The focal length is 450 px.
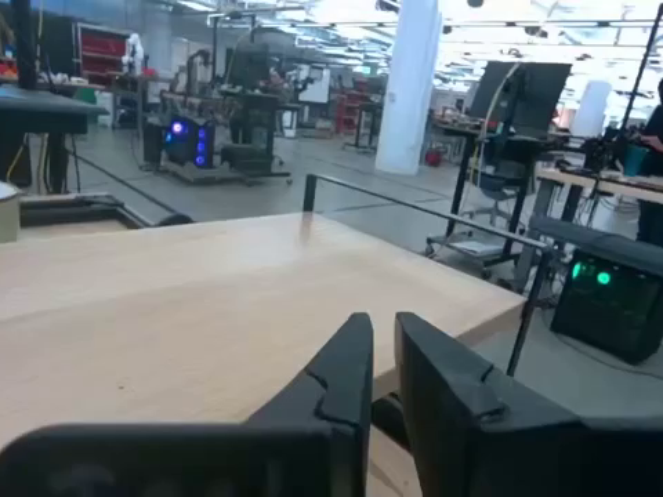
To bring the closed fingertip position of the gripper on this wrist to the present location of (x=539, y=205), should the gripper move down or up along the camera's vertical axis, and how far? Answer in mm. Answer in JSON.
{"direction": "up", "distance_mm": 283}

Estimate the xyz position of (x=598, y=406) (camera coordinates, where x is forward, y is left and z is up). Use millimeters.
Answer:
(1801, -1092, -646)

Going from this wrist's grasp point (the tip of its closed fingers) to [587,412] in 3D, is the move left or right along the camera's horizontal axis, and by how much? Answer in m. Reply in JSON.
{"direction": "right", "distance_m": 1.005}

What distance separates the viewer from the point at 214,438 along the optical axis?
0.035 m

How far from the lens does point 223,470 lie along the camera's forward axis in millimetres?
36

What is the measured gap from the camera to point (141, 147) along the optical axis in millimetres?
4631

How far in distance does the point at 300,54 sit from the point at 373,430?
4.773m

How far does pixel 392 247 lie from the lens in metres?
0.319

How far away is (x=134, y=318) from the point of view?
0.184 meters

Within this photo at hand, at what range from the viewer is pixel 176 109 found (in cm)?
440.7

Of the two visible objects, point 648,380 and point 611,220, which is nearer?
point 648,380

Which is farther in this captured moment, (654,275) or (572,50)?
(572,50)

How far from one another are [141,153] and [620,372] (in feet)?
14.791

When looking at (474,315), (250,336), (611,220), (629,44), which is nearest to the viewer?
(250,336)

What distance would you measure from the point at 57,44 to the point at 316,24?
2.395 m

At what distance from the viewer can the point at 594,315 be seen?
230.6 cm

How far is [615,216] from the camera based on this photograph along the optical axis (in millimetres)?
2990

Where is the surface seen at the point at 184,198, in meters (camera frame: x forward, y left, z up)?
(3.577, 1.165, 0.400)

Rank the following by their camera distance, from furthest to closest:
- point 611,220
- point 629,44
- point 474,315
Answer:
1. point 629,44
2. point 611,220
3. point 474,315

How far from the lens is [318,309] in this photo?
8.34 inches

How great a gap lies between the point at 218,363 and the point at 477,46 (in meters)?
4.895

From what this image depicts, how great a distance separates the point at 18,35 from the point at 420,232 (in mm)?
2733

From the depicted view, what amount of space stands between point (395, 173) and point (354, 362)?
4845 millimetres

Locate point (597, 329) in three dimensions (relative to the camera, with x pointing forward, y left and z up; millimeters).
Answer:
(2302, -1386, -421)

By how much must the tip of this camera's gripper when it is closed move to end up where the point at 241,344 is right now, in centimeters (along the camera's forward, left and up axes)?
(6.6, 4.7, -1.8)

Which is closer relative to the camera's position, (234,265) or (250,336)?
(250,336)

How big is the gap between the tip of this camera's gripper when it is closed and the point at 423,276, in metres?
0.168
